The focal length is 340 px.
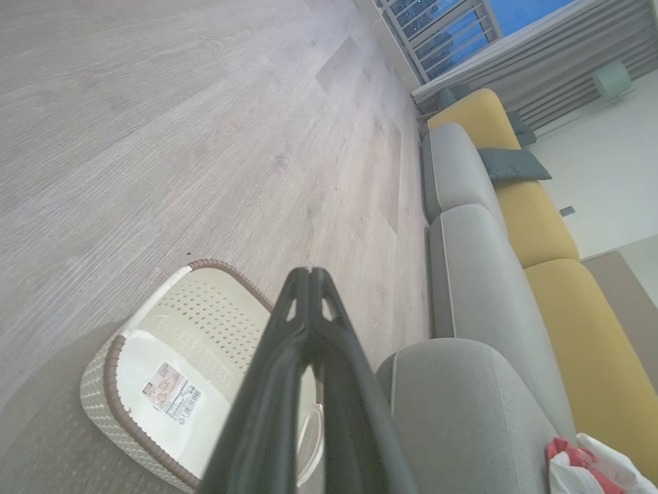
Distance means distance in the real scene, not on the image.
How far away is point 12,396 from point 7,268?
0.153 metres

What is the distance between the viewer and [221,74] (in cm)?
91.1

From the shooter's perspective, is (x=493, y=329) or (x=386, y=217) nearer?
(x=493, y=329)

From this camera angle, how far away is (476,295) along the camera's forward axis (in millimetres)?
1412

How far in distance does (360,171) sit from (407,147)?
1145mm

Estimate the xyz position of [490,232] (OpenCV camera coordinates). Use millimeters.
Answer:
(792, -70, 1669)

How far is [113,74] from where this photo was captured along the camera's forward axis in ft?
2.032

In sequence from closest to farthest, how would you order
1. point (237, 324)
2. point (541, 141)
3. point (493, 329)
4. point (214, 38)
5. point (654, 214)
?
point (237, 324) < point (214, 38) < point (493, 329) < point (654, 214) < point (541, 141)

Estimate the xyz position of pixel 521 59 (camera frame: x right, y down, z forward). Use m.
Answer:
(1.917, -1.874, 3.283)

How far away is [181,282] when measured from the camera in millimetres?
449

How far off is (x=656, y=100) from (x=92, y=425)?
4.370 m

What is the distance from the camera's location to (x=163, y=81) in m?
0.723

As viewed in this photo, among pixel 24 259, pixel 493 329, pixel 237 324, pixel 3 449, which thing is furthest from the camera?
pixel 493 329

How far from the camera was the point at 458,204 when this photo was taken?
6.554 ft

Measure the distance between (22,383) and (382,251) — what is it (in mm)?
1154

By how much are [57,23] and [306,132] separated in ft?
2.539

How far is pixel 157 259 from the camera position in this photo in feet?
1.846

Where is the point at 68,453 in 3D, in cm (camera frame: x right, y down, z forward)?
(-30.7, 24.5, 37.8)

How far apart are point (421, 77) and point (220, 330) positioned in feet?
13.166

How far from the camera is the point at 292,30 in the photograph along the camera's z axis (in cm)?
149.6

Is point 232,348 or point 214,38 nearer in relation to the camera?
point 232,348

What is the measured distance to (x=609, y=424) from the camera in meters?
1.321

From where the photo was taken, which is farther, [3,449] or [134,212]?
[134,212]
